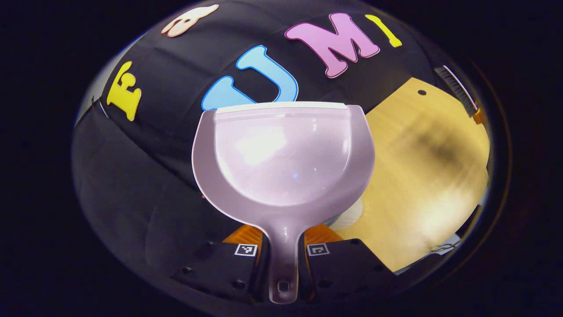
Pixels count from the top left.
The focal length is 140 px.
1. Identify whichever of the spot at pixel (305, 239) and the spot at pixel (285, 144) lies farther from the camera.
the spot at pixel (285, 144)
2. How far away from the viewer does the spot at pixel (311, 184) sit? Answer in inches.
roughly 5.8 in
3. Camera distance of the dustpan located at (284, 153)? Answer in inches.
roughly 6.1 in
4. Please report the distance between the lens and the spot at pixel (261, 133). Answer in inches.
roughly 6.1 in
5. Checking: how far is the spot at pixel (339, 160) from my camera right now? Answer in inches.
roughly 6.0 in
